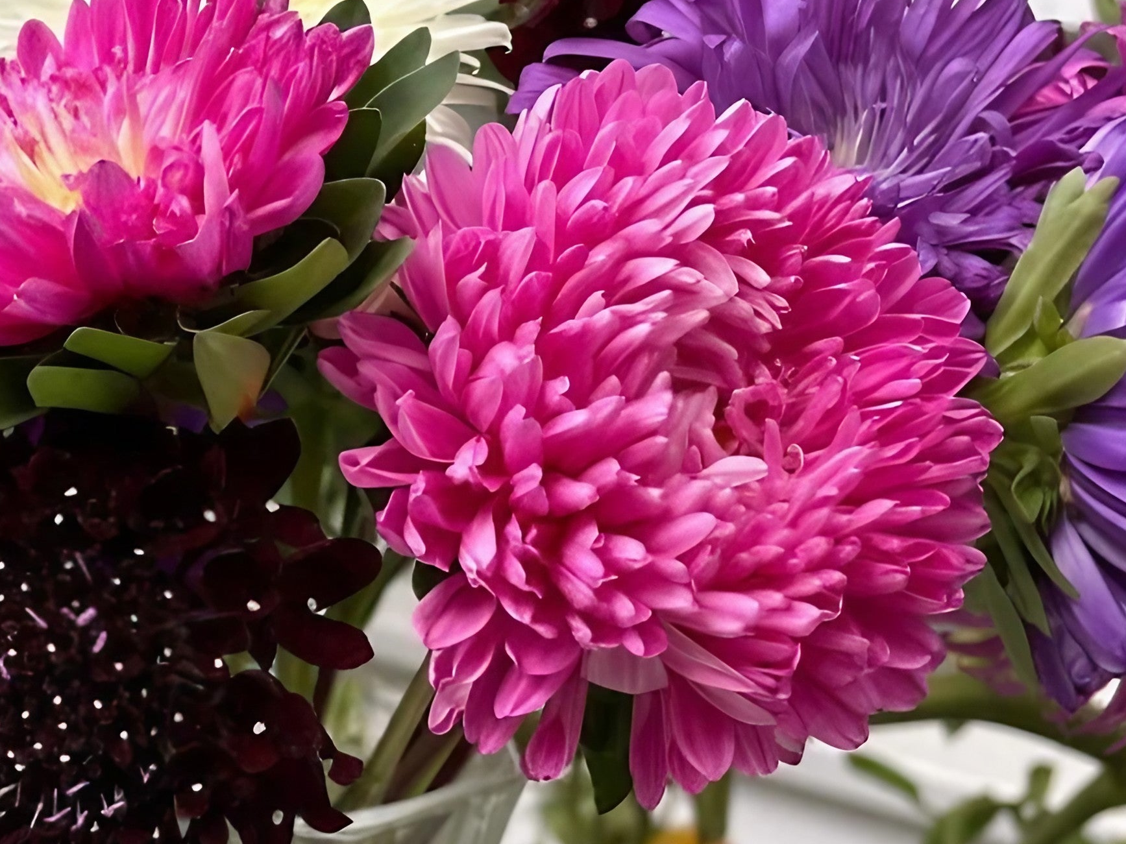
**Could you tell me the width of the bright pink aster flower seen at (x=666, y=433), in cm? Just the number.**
8.8

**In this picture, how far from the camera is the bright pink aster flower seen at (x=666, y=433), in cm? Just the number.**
32.6

